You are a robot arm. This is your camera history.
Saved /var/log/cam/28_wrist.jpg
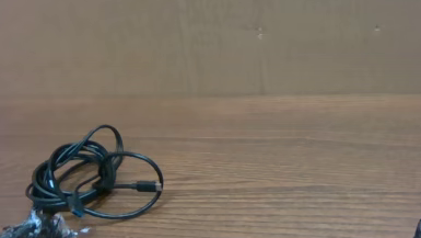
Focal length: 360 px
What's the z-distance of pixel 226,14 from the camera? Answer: 60.9 cm.
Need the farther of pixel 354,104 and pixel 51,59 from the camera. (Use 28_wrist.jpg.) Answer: Pixel 51,59.
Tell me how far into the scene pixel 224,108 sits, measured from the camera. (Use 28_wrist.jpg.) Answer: 62.9 cm.
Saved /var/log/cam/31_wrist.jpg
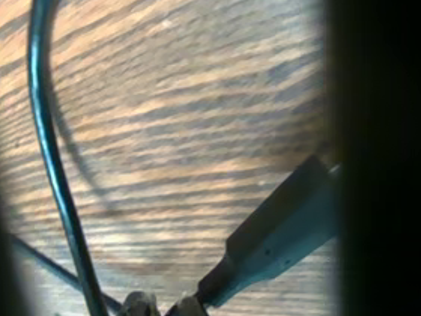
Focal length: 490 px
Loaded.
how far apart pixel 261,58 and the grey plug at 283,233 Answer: 4.2 cm.
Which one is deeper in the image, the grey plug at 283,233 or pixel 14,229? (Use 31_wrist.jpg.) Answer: Pixel 14,229.
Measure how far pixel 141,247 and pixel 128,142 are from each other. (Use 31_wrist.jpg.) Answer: 4.1 cm.
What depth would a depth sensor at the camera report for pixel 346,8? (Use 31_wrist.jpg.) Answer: 8.5 cm.
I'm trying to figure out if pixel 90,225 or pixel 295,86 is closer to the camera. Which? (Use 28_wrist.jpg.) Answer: Pixel 90,225.
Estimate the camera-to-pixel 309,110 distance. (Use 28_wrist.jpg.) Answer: 56.4 cm.
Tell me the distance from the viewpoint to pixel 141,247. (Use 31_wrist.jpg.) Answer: 15.6 cm.
